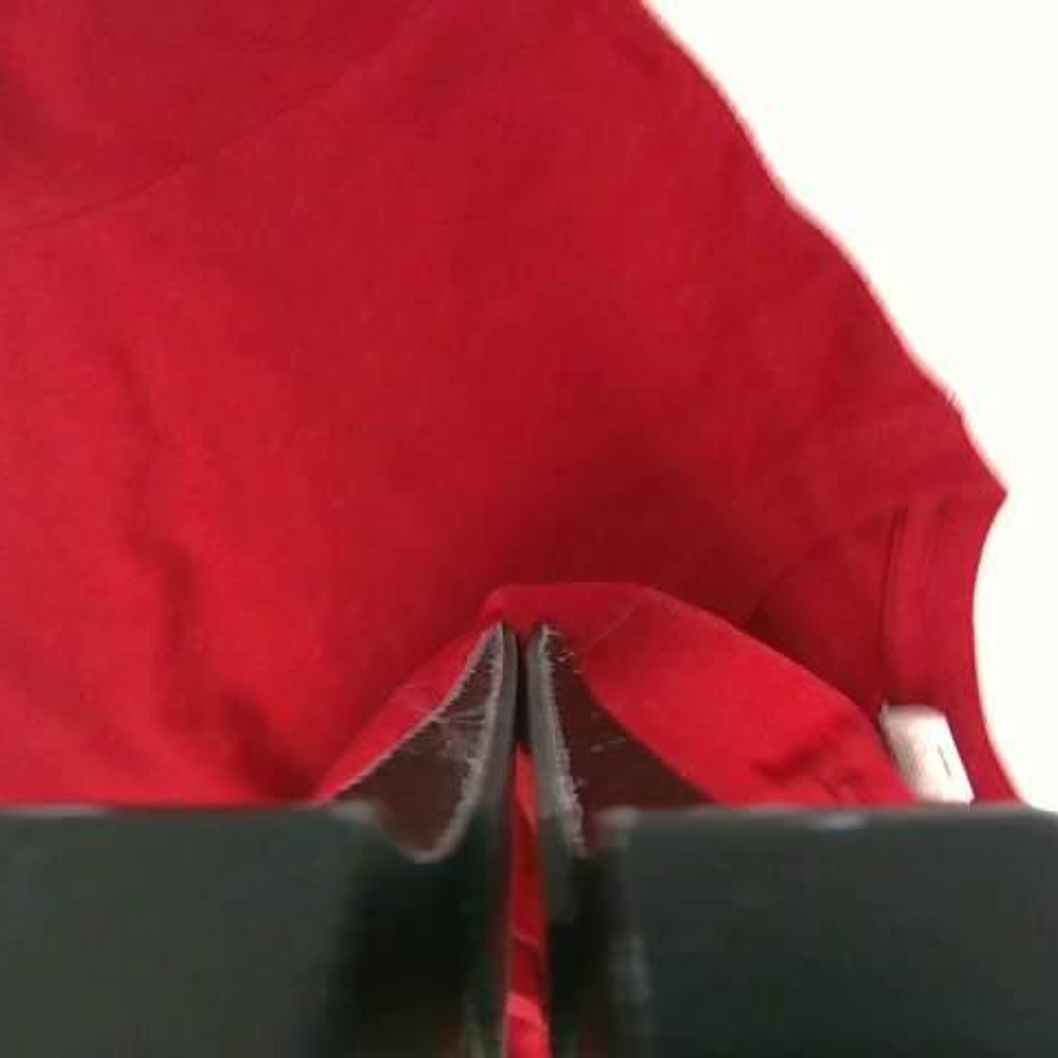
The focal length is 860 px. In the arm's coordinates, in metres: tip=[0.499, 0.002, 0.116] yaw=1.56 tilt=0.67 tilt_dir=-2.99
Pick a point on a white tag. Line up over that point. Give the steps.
White tag: at (918, 728)
Going straight down, the gripper lands at: (569, 537)
Gap right in the image ≈ 0.098 m
Gap up in the image ≈ -0.052 m
Image right, in the arm's axes = (cos(yaw), sin(yaw)) = (cos(1.56), sin(1.56)) = (0.011, 1.000)
Image up, in the arm's axes = (-sin(yaw), cos(yaw)) = (-1.000, 0.011)
Move = gap right × image right + gap up × image up = 0.098 × (0.011, 1.000) + (-0.052) × (-1.000, 0.011) = (0.053, 0.097) m
Goal = tip + move = (0.499, 0.002) + (0.053, 0.097) = (0.552, 0.099) m
Distance to move = √(0.053² + 0.097²) = 0.111 m
Lined up already (within 0.02 m)? 0.111 ≥ 0.02, so no
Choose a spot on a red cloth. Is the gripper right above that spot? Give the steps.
Red cloth: at (276, 329)
Going straight down, the gripper lands at: (569, 537)
Gap right in the image ≈ -0.082 m
Gap up in the image ≈ 0.057 m
Image right, in the arm's axes = (cos(yaw), sin(yaw)) = (cos(1.56), sin(1.56)) = (0.011, 1.000)
Image up, in the arm's axes = (-sin(yaw), cos(yaw)) = (-1.000, 0.011)
Move = gap right × image right + gap up × image up = -0.082 × (0.011, 1.000) + 0.057 × (-1.000, 0.011) = (-0.058, -0.081) m
Goal = tip + move = (0.499, 0.002) + (-0.058, -0.081) = (0.441, -0.079) m
Distance to move = √((-0.058)² + (-0.081)²) = 0.100 m
Lined up (within 0.02 m)? 0.100 ≥ 0.02, so no
